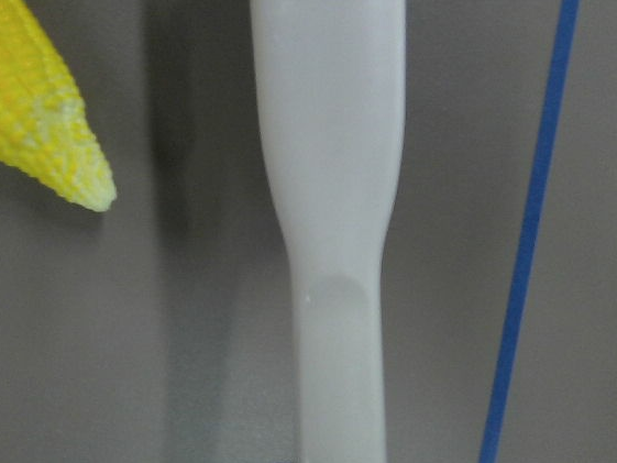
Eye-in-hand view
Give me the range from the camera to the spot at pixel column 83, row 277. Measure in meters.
0.210
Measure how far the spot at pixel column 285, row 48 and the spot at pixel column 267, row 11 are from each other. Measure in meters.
0.011
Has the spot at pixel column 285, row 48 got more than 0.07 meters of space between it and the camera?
Yes.
